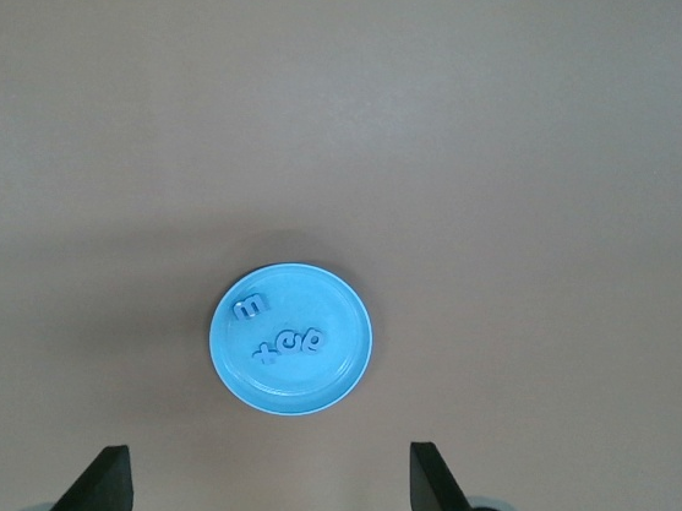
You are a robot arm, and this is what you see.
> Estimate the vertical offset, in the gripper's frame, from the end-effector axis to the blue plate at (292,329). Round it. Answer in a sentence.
Shift 5 cm down.
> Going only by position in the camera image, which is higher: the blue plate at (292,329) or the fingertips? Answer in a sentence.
In the camera image, the blue plate at (292,329) appears higher than the fingertips.
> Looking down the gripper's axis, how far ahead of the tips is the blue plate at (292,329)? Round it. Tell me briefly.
Roughly 43 cm.
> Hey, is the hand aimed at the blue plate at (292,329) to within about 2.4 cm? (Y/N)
N
